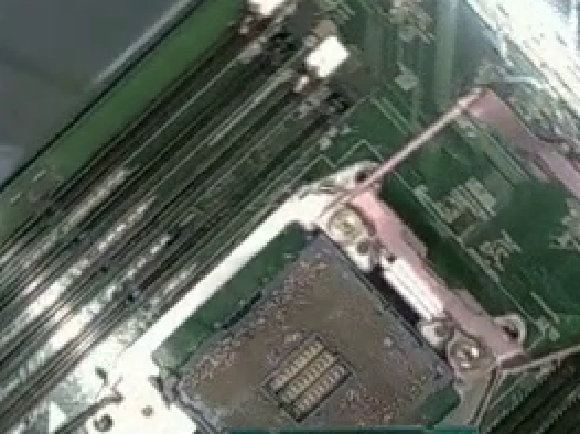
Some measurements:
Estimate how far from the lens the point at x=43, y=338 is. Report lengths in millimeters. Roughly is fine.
231 mm.

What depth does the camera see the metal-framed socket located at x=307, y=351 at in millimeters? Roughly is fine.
231 mm.

